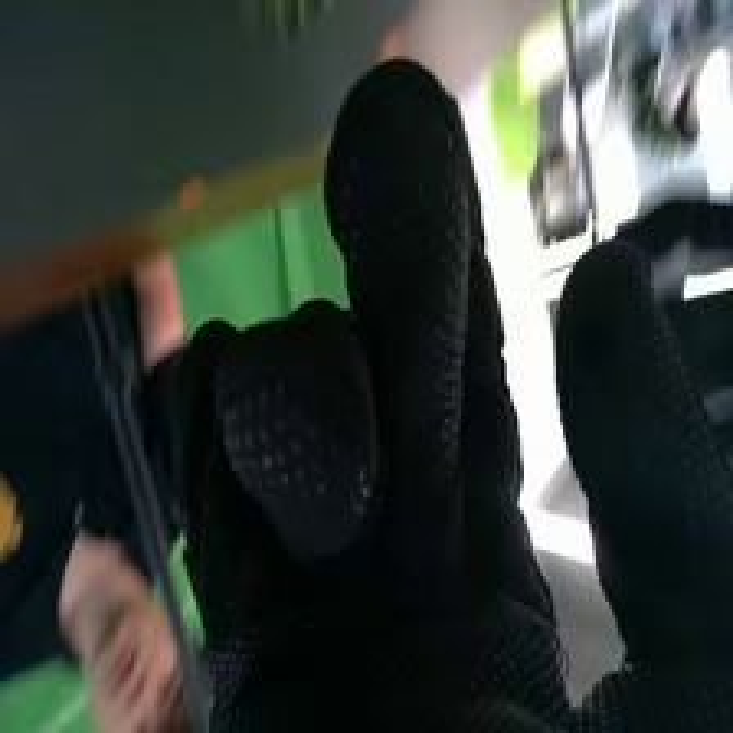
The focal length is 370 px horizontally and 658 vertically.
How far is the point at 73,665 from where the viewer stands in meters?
0.681

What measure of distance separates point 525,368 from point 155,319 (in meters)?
3.042

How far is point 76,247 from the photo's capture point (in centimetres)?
30.1

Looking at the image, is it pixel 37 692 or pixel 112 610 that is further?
pixel 37 692

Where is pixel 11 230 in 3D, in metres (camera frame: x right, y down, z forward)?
(-0.234, -0.049, 0.240)

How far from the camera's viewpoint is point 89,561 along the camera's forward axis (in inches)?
26.47

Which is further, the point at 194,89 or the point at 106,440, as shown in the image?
the point at 106,440

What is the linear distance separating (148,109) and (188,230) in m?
0.201

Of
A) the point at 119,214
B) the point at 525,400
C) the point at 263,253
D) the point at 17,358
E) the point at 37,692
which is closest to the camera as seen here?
the point at 119,214

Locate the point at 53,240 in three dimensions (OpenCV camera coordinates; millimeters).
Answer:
(-239, -53, 277)

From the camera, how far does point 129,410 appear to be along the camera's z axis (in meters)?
0.421

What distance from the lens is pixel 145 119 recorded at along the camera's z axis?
226 millimetres

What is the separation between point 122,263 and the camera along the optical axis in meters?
0.378

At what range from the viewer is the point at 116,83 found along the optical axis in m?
0.191

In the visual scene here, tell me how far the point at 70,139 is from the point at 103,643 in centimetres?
67.3

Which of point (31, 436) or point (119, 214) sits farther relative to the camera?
point (31, 436)

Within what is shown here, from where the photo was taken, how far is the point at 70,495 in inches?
25.54

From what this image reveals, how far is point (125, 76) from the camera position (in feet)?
0.627

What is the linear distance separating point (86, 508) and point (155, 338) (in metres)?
0.211

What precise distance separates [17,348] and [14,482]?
12.5 cm

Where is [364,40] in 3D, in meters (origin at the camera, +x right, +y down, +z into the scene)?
(-0.004, -0.144, 0.292)

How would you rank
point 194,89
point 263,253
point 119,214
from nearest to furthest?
point 194,89
point 119,214
point 263,253

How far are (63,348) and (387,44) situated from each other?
2.092ft
